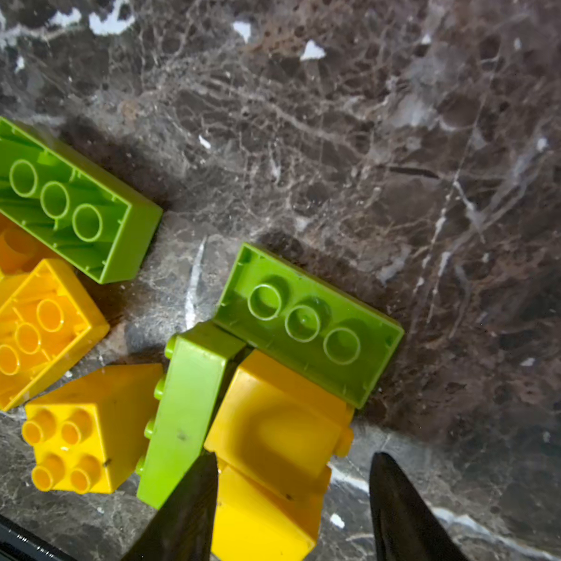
(1) Find the distance between the yellow brick seen at (272, 437) and the camera. Measure in centimetres.
Solution: Roughly 10.3 centimetres
(2) to point at the yellow brick seen at (272, 437) how must the gripper move in left right and up down
Measure in centimetres.
Solution: 0.5 centimetres to the left, 0.1 centimetres up
